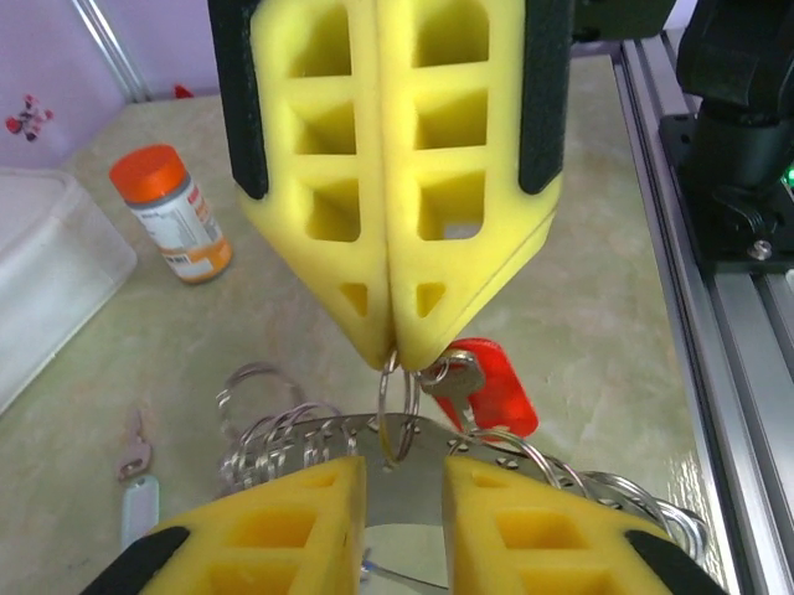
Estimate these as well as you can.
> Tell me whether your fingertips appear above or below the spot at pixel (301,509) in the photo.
Above
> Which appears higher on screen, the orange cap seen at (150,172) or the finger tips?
The orange cap seen at (150,172)
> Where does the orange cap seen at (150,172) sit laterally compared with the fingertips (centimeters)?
18.7cm left
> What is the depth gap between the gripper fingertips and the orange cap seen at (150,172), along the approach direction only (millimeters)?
Roughly 281mm
